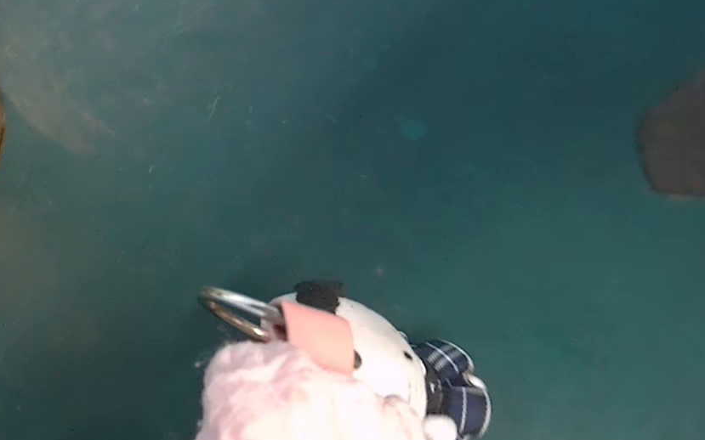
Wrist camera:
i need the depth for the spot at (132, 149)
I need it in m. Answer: The spot at (132, 149) appears at a camera distance of 0.300m.
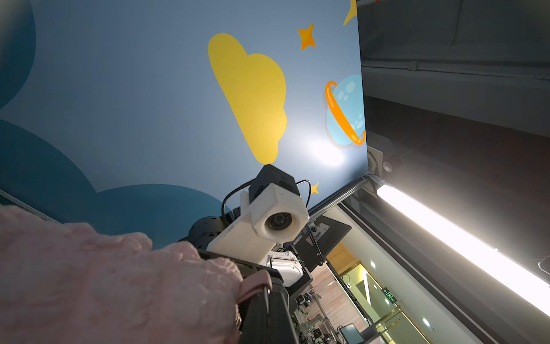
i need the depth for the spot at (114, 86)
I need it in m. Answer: The spot at (114, 86) appears at a camera distance of 0.405m.
